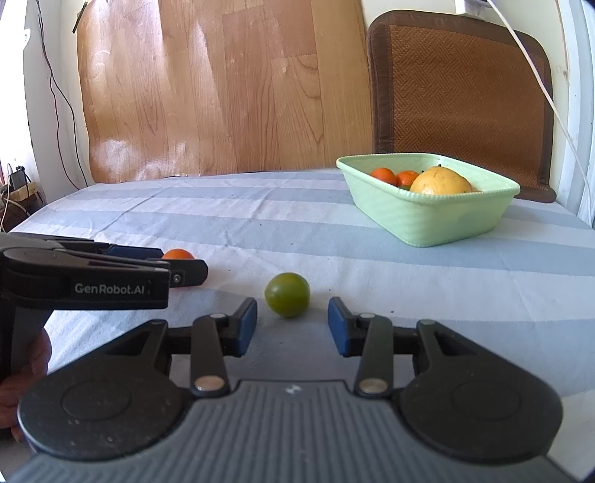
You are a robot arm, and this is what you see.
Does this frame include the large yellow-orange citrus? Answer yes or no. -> Yes
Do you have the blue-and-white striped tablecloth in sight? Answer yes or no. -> Yes
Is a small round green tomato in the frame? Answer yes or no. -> Yes
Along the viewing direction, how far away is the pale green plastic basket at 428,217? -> About 8.0 inches from the camera.
